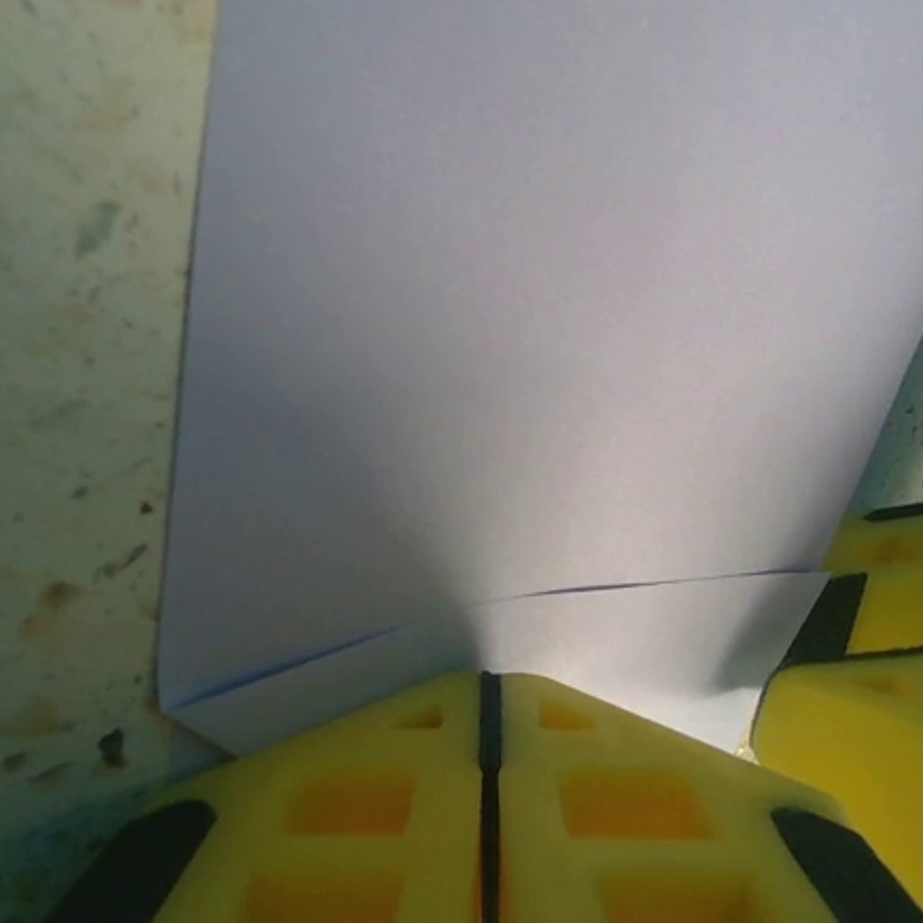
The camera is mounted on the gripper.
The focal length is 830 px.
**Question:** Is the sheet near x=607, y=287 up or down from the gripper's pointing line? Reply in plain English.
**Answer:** In the gripper's frame, the vertical direction toward the sheet near x=607, y=287 is up.

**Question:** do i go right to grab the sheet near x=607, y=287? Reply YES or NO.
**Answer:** YES

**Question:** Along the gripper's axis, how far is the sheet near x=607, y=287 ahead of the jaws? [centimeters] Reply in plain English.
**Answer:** The sheet near x=607, y=287 lies ahead of the gripper tips, along the gripper axis, by 1.3cm.

